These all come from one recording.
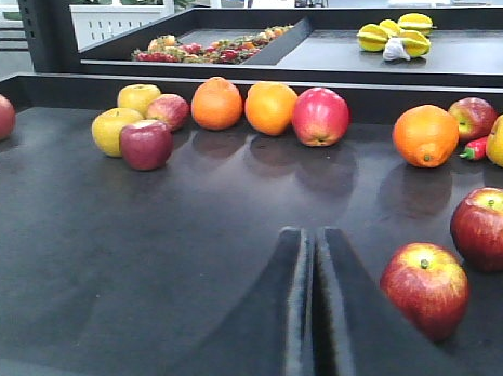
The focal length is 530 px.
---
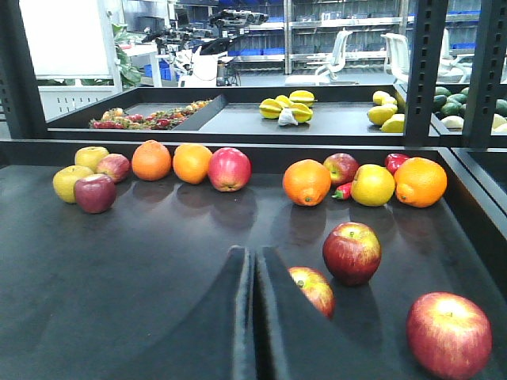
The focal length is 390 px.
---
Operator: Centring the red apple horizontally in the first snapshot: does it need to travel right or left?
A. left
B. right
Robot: A
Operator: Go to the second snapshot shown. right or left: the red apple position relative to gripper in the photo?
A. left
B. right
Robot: B
